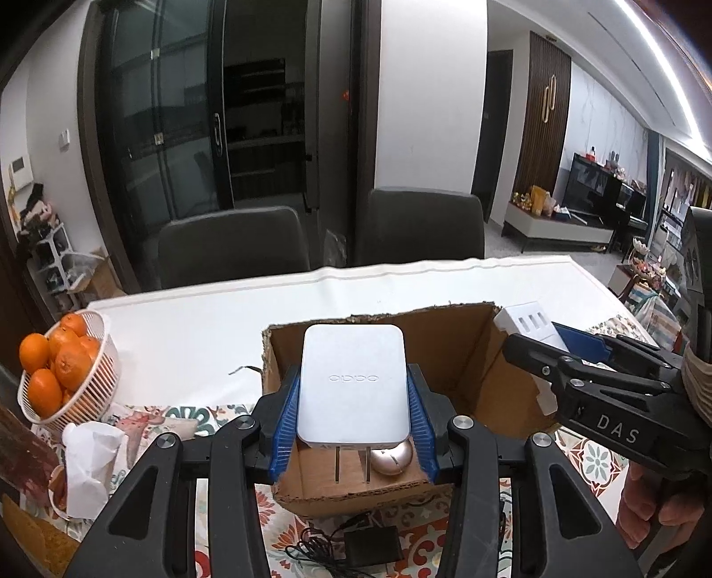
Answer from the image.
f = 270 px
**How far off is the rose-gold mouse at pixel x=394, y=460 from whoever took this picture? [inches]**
9.9 inches.

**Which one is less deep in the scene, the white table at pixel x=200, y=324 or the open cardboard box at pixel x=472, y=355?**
The open cardboard box.

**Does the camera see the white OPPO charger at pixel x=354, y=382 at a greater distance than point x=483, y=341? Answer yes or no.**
No.

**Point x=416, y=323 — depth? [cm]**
25.5 centimeters.

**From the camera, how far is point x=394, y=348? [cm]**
11.4 centimeters.

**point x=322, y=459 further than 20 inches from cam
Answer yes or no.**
No.

